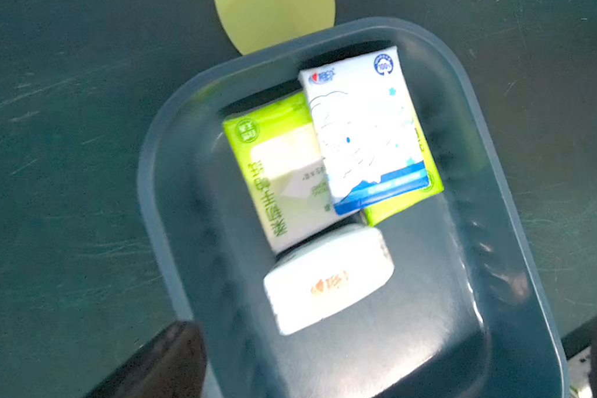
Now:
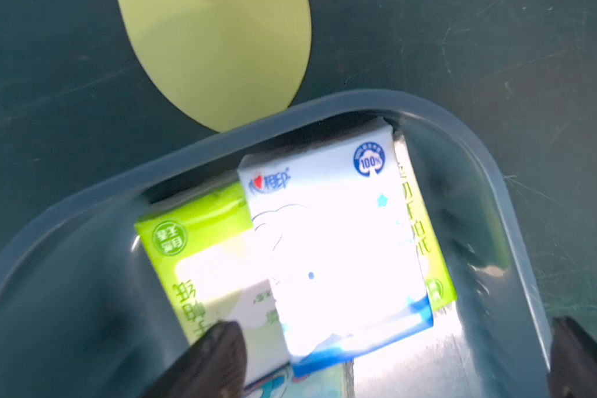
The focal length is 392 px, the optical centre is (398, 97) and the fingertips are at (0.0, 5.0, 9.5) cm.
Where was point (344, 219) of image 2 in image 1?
[368, 103]
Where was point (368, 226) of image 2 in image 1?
[384, 108]
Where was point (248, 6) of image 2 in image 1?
out of view
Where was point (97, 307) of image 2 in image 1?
[190, 187]
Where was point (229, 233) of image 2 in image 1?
[287, 129]
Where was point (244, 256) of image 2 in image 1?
[296, 146]
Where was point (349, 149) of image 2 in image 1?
[371, 58]
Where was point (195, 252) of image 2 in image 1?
[264, 141]
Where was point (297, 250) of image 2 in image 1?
[339, 122]
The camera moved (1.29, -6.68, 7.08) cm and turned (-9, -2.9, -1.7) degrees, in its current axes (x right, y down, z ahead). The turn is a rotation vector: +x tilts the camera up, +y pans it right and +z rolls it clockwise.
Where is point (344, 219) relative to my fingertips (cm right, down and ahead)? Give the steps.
In image 1: (368, 103)
Lens distortion: small
Corrected for the turn = (368, 103) rotated by (9, 2.9, 1.7) degrees = (388, 41)
Parallax in y = 41 - 219 = -178 px
Pixels from centre = 41 - 97 = -56 px
Depth = (focal length · move down - pixels from centre · move ahead) / parallax = (392 · (-6.68) - (-56) · 7.08) / (-178) = (-2618.56 - (-396.48)) / (-178) = -2222.08 / (-178) = 12.5 cm
Right of the camera ≈ -1.7 cm
Down from the camera ≈ 3.6 cm
From the fingertips = (right, down, depth) - fingertips = (-1.7, 3.6, 12.5) - (0.0, 5.0, 9.5) = (-1.7, -1.4, 3.0) cm
Between the fingers? no
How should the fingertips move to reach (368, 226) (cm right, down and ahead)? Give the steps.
In image 1: (384, 108)
Lens distortion: small
Corrected for the turn = (384, 108) rotated by (9, 2.9, 1.7) degrees = (404, 46)
Parallax in y = 46 - 226 = -180 px
Pixels from centre = 46 - 97 = -51 px
Depth = (focal length · move down - pixels from centre · move ahead) / parallax = (392 · (-6.68) - (-51) · 7.08) / (-180) = (-2618.56 - (-361.08)) / (-180) = -2257.48 / (-180) = 12.5 cm
Right of the camera ≈ -1.0 cm
Down from the camera ≈ 3.9 cm
From the fingertips = (right, down, depth) - fingertips = (-1.0, 3.9, 12.5) - (0.0, 5.0, 9.5) = (-1.0, -1.1, 3.0) cm
Between the fingers? no
